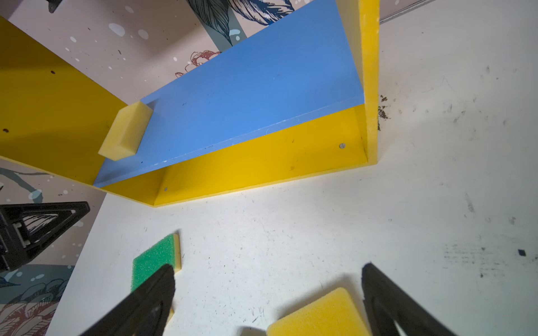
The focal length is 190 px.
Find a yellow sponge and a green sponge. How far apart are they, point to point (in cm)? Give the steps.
Yellow sponge: at (120, 145), depth ≈ 32.2 cm
Green sponge: at (163, 253), depth ≈ 37.7 cm
Offset in the image plane ≈ 20.2 cm
Depth offset = 37.7 - 32.2 = 5.5 cm
Total distance = sqrt(offset in the image plane^2 + depth offset^2) = sqrt(20.2^2 + 5.5^2) = 20.9 cm
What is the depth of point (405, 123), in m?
0.290
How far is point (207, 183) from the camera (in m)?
0.418
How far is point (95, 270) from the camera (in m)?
0.491
